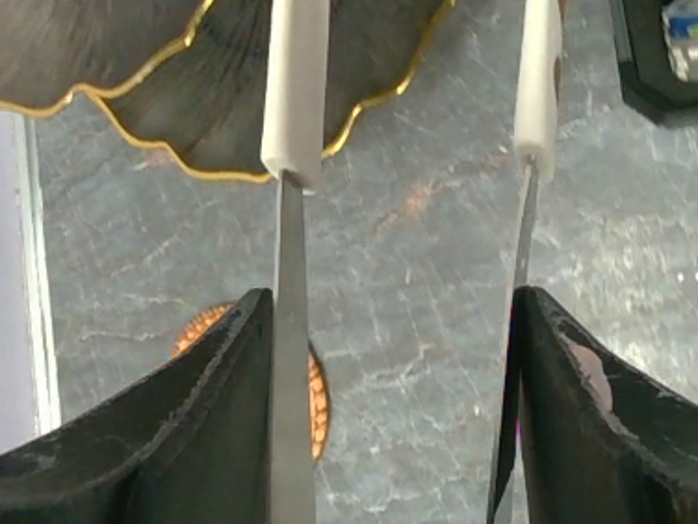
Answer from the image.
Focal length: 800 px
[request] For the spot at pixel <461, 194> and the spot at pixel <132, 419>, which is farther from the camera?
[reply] spot at pixel <461, 194>
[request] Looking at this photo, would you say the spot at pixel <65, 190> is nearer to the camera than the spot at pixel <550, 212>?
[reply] nope
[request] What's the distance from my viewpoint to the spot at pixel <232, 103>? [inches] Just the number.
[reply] 16.4
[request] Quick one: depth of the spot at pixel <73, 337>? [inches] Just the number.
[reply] 20.6
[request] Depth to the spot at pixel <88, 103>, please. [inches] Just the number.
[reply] 19.6
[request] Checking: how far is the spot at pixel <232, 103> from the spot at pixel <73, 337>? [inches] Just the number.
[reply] 7.9
